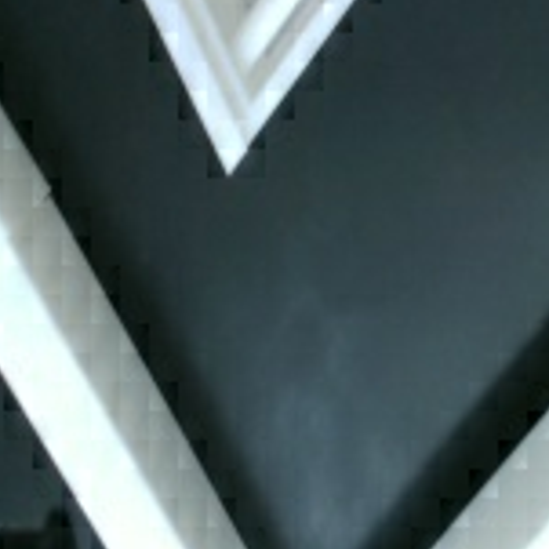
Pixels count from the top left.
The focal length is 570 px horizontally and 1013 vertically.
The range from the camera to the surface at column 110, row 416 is 19.1 cm.
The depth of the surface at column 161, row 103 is 20.0 cm.
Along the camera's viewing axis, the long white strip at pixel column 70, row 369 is 18.7 cm out.
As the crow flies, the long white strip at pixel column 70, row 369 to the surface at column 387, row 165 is 11.0 cm.
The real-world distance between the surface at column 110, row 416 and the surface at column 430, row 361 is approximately 11.2 cm.
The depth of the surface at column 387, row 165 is 19.8 cm.
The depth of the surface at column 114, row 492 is 19.4 cm.
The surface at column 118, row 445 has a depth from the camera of 19.1 cm.
